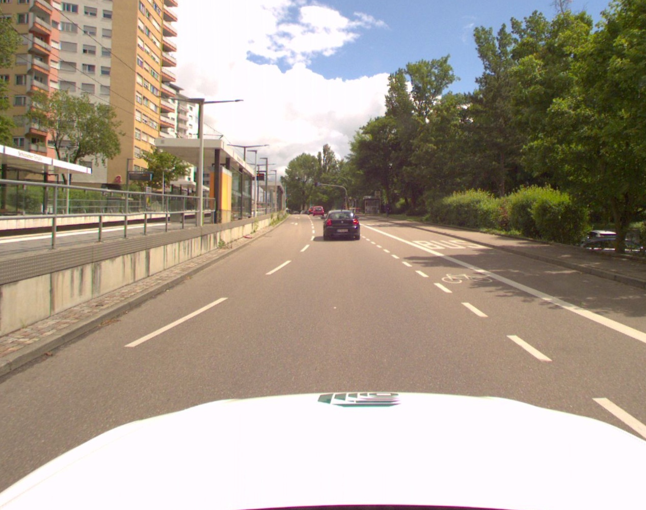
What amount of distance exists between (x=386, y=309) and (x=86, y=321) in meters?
4.09

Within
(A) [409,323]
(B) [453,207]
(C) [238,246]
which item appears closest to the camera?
(A) [409,323]

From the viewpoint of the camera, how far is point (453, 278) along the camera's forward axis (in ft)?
34.4

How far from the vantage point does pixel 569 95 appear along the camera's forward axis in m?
13.0

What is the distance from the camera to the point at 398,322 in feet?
21.8

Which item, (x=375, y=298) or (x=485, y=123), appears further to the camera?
(x=485, y=123)

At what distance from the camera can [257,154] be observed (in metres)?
29.9

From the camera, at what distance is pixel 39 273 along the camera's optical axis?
21.5ft

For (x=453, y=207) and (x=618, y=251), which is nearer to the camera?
(x=618, y=251)

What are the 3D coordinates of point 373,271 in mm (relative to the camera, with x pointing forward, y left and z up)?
(12017, -1273, -362)

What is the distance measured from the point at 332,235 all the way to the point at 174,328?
52.0 feet

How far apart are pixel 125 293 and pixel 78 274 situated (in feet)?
3.50

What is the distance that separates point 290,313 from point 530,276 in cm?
590

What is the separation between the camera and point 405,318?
22.5ft

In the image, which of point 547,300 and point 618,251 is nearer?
point 547,300

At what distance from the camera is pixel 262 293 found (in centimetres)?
906

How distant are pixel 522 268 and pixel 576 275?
56.6 inches

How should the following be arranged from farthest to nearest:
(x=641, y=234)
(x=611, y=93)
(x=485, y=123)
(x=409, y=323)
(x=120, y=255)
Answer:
(x=485, y=123) > (x=641, y=234) > (x=611, y=93) > (x=120, y=255) > (x=409, y=323)

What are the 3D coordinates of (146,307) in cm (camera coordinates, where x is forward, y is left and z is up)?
(806, 274, -79)

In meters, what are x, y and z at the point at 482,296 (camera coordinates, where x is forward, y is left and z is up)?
(8.35, -2.73, -0.69)

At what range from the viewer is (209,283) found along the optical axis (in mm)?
10395

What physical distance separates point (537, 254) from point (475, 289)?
602 centimetres

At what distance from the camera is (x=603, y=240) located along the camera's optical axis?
15.3m
